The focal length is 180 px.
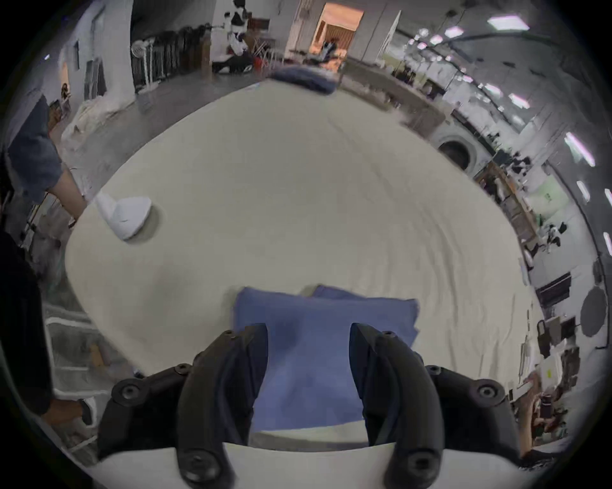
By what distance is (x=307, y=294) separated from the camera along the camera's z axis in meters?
0.237

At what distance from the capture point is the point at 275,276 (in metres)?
0.235

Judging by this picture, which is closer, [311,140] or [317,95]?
[311,140]

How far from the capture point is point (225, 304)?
20.0cm

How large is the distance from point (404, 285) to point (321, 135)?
414mm

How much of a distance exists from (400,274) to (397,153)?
0.472 meters

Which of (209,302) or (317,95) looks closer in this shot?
(209,302)

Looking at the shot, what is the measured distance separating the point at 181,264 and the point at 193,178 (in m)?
0.155

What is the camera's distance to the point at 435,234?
391 mm

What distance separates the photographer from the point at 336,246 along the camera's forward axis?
0.934ft

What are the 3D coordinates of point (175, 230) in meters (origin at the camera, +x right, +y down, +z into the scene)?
(-0.184, -0.020, 0.213)

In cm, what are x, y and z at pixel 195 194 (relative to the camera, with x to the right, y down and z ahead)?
(-17.6, -8.0, 24.8)

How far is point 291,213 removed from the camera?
28.6 centimetres

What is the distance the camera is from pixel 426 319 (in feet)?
0.915

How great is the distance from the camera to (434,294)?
308mm

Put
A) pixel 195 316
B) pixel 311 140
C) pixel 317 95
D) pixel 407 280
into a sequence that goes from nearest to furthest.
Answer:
pixel 195 316
pixel 407 280
pixel 311 140
pixel 317 95

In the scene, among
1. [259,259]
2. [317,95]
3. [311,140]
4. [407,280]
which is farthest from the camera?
[317,95]

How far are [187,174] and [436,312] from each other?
0.539m

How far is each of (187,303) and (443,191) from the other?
0.794 metres

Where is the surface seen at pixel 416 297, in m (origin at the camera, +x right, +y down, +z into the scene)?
(0.205, 0.099, 0.290)

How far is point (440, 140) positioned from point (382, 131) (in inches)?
38.80

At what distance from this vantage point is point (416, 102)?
964 millimetres

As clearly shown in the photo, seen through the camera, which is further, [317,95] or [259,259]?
[317,95]
